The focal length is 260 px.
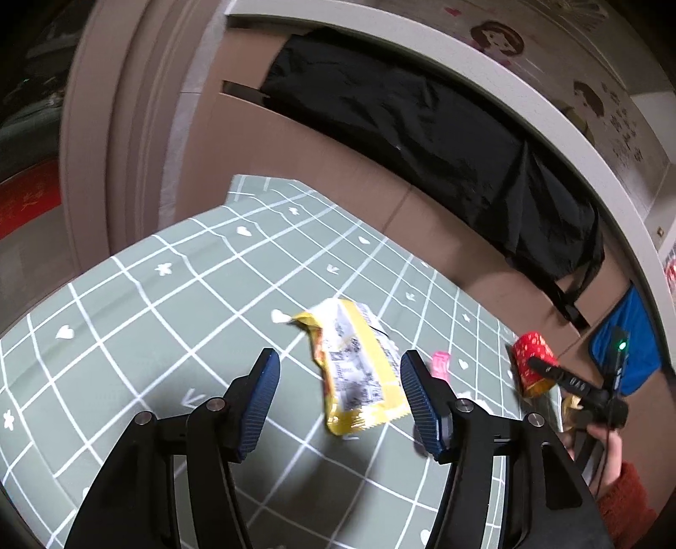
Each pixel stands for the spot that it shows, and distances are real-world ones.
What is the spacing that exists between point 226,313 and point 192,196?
1.673 ft

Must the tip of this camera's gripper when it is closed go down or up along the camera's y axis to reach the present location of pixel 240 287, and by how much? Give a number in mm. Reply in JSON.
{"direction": "up", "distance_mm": 33}

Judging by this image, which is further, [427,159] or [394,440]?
[427,159]

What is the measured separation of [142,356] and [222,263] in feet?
0.36

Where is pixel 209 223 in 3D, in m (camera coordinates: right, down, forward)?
(-0.134, -0.065, 0.240)

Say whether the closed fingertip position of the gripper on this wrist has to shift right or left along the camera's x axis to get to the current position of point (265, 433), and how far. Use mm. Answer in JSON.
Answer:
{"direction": "left", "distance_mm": 44}

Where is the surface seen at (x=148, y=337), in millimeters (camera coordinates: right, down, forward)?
(-126, 34, 136)

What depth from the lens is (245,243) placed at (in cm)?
24.6

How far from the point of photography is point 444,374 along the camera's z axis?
8.25 inches

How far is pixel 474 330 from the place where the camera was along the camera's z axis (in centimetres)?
33.2

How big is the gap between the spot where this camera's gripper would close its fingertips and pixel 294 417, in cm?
6.0

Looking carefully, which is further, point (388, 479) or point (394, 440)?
point (394, 440)

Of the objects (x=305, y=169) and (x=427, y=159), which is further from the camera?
(x=305, y=169)

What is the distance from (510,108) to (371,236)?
0.29 metres

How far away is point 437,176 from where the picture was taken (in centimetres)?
32.8

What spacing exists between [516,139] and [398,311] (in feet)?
0.97

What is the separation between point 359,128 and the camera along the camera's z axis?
0.33 meters

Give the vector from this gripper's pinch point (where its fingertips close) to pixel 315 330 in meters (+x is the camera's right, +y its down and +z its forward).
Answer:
(-0.018, -0.001, 0.067)

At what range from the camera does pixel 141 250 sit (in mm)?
175

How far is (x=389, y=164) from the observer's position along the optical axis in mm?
361

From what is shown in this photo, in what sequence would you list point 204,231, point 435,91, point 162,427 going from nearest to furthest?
point 162,427
point 204,231
point 435,91

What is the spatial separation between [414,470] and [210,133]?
64.3cm

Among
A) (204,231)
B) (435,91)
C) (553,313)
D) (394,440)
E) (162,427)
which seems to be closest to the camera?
(162,427)

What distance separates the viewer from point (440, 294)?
35.6 cm

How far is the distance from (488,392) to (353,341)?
197mm

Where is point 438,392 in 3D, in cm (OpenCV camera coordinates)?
(3.6, 3.8, 8.2)

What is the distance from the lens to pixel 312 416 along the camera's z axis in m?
0.15
